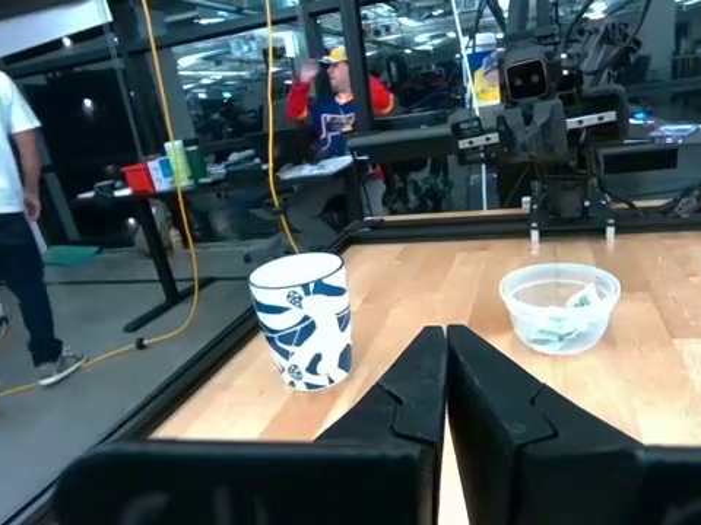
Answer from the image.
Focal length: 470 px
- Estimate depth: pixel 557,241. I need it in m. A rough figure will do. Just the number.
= 0.69
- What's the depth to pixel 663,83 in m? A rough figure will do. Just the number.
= 3.14
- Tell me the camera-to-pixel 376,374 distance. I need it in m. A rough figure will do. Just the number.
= 0.44
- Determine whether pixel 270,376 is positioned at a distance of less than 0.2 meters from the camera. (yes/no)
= no
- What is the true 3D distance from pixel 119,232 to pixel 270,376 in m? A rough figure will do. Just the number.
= 4.53
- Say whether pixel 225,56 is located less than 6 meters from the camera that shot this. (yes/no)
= yes
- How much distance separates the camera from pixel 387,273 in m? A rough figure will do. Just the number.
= 0.68
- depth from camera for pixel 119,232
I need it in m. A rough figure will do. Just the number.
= 4.50
